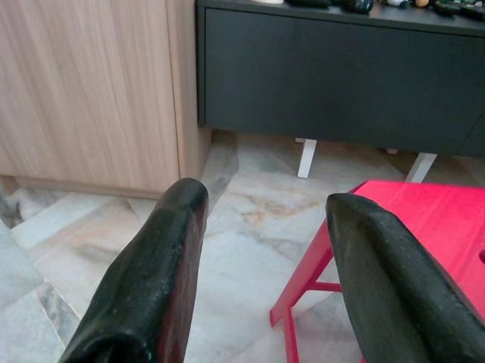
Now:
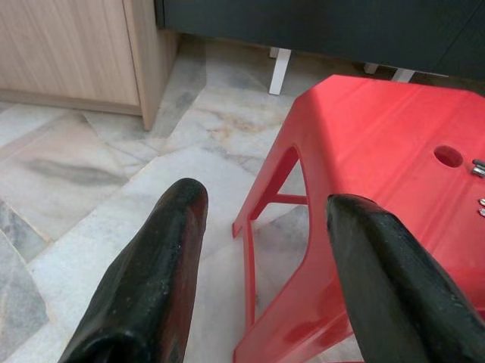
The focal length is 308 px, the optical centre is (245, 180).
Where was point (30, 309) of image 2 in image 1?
out of view
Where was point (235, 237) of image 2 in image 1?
[273, 325]
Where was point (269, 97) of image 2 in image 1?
[298, 180]
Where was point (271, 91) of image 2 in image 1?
[300, 175]
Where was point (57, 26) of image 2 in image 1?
[118, 131]
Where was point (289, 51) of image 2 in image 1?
[315, 140]
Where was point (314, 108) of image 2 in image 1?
hidden
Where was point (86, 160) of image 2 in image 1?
hidden
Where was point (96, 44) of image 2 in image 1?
[148, 143]
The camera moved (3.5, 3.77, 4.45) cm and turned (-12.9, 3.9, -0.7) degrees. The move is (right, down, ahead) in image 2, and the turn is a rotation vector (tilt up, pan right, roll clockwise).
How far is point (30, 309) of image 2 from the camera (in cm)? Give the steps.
Match in image 1: out of view, so can't triangulate
Depth by eye ≈ 58.0 cm
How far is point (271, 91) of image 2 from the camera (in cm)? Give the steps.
Match in image 1: (300, 175)
Lens distortion: small
Without the rotation = (300, 175) rotated by (12.9, -3.9, 0.7) degrees = (280, 105)
Disparity in y = 105 − 91 = 14 px
Pixels from centre = 105 − 180 = -75 px
Depth = (focal length × move down − pixels from centre × move ahead) ÷ disparity = (308 × 3.77 − (-75) × 4.45) ÷ 14 = (1161.16 − (-333.75)) ÷ 14 = 1494.91 ÷ 14 = 106.8 cm
